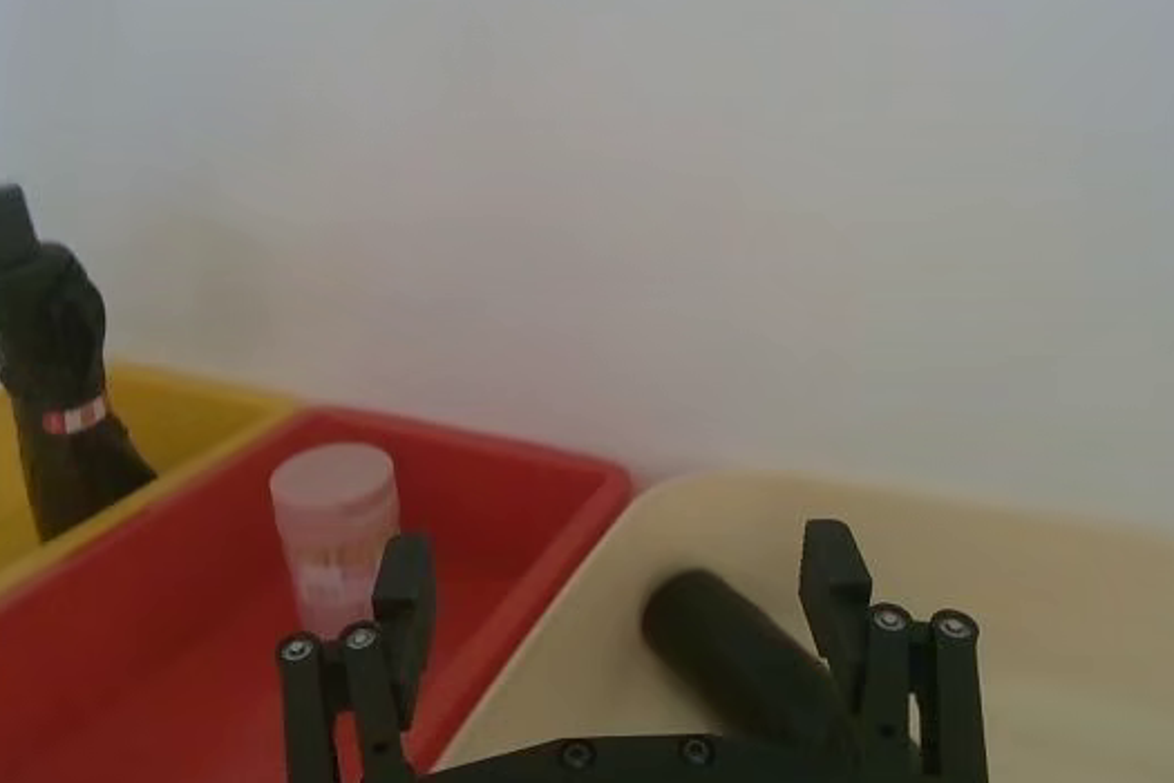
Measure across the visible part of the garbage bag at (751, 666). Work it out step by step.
True size ~ 3.9 cm
Edge pixels: (711, 711), (783, 631)
Size in pixels = sqrt((783 - 711)**2 + (711 - 631)**2) = 108 px
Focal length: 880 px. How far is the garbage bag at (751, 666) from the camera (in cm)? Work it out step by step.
Depth = focal length * true size / size in pixels = 880 * 3.9 / 108 = 31.8 cm
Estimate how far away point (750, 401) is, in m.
0.362
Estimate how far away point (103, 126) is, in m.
0.451
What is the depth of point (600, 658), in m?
0.313
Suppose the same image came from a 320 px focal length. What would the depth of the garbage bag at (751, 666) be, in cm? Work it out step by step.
Depth = focal length * true size / size in pixels = 320 * 3.9 / 108 = 11.6 cm
